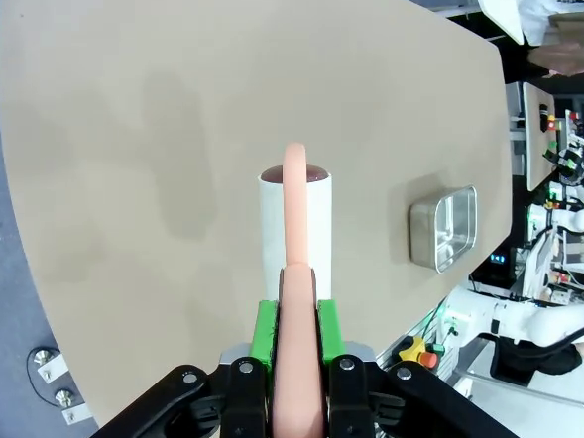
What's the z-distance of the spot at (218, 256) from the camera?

About 35.2 cm

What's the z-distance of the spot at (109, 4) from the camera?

About 24.9 cm

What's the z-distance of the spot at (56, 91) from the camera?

About 23.4 cm

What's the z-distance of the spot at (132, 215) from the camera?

About 29.1 cm

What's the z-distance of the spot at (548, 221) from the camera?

About 171.6 cm

